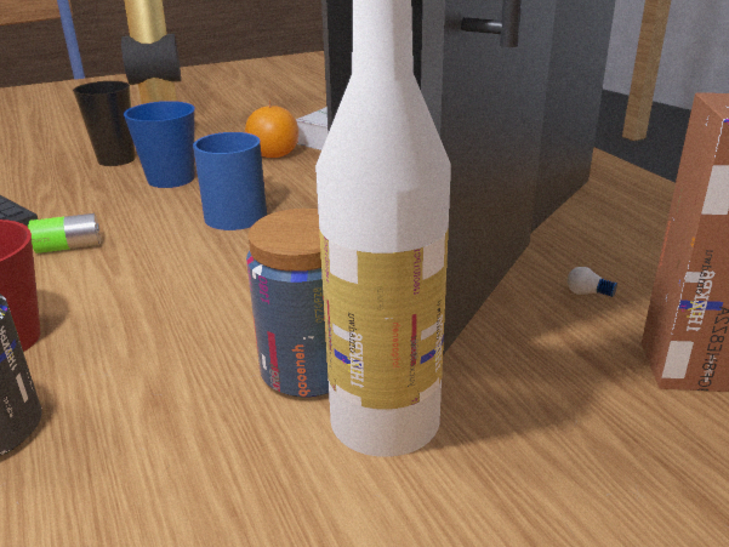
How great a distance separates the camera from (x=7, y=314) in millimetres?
449

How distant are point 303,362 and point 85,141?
680 millimetres

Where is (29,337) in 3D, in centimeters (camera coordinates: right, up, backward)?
(-26.7, -5.1, -56.8)

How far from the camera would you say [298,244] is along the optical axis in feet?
1.503

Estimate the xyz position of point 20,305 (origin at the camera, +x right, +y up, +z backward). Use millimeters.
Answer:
(-264, -24, -546)

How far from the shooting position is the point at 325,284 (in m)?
0.420

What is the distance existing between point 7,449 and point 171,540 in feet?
0.456

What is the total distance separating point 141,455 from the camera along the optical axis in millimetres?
463

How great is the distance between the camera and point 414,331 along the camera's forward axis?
16.25 inches

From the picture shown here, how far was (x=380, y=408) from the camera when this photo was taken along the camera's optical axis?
0.437 m

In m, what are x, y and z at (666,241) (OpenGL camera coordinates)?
(0.218, 0.023, -0.505)

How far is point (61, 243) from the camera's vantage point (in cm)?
70.4

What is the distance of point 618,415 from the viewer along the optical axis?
48.6 cm

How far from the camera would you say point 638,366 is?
0.533 m

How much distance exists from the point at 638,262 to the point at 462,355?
0.237m

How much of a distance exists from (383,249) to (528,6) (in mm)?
266
